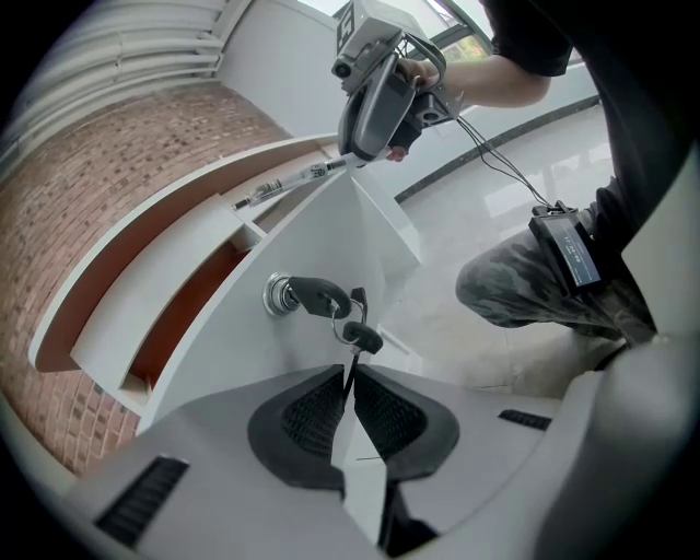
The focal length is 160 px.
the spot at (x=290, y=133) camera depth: 1.403 meters.
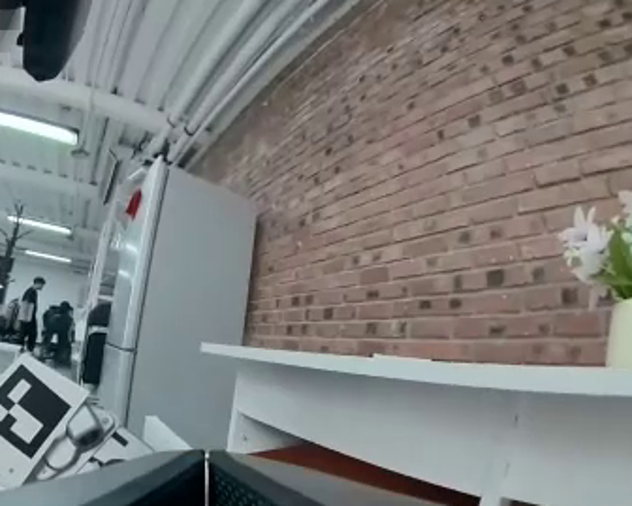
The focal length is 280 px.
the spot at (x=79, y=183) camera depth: 3.467 meters.
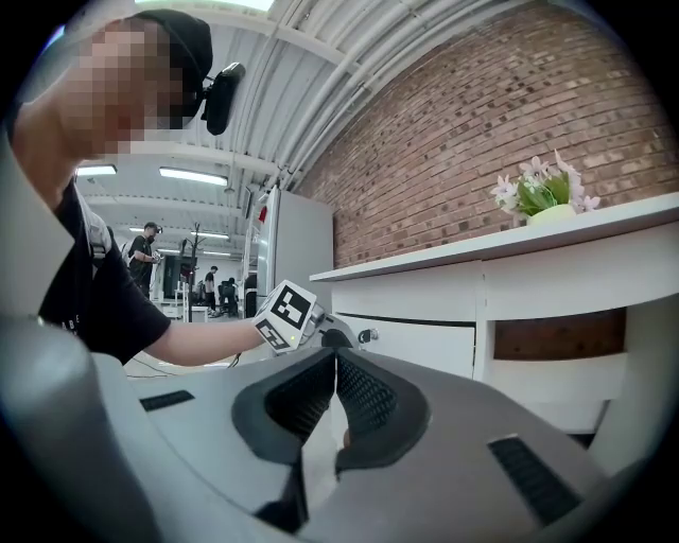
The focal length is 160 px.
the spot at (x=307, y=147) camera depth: 1.846 meters.
